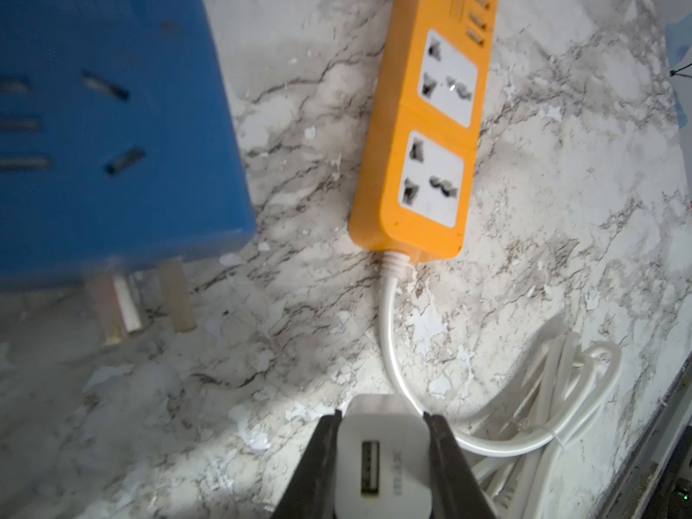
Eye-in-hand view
Q1. Give me the fingertip distance to the white plug @ (383,487). A rough figure will do.
A1. Roughly 22 millimetres.

